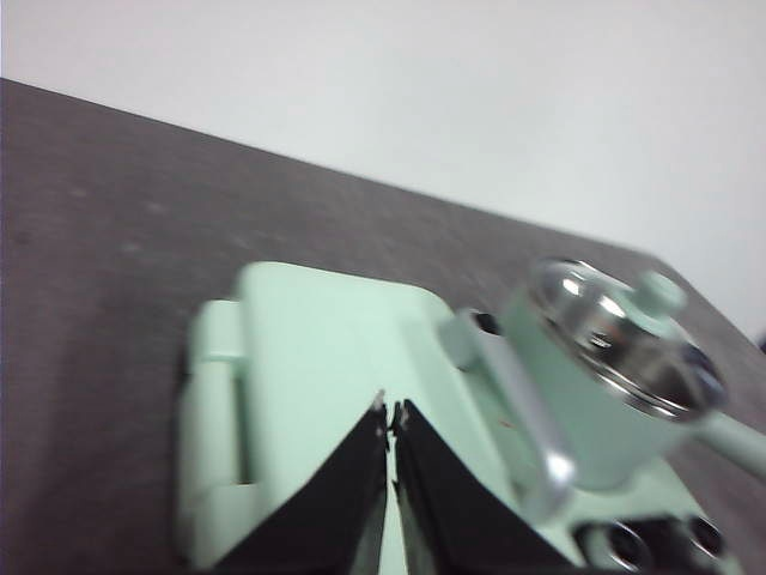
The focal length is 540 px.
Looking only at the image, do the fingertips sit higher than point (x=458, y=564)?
Yes.
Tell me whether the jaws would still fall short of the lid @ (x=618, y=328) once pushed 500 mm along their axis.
no
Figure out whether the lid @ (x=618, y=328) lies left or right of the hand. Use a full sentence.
From the hand's current position, the lid @ (x=618, y=328) is to the right.
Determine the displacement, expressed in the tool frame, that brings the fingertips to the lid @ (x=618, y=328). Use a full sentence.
In the tool frame, the offset from the fingertips to the lid @ (x=618, y=328) is 155 mm to the right, 87 mm down and 238 mm forward.
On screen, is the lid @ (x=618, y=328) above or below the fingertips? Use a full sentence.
In the 2D image, the lid @ (x=618, y=328) is above the fingertips.
